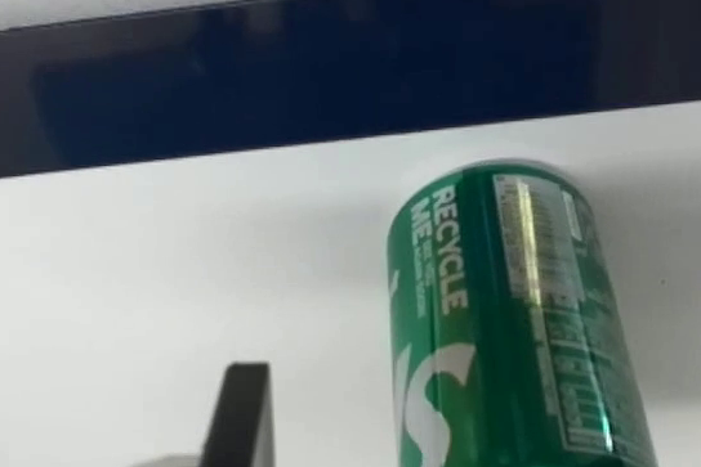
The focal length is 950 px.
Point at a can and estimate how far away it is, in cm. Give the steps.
Pixel: (507, 349)
Endpoints: (393, 390), (634, 377)
Apparent span = √((634 - 393)² + (390 - 377)²) = 241 px
Real span ≈ 5.4 cm
Distance = focal length × real span / apparent span = 950 × 5.4 / 241 = 21.3 cm
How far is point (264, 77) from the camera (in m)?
0.265
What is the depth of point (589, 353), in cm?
20.8
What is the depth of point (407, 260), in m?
0.240
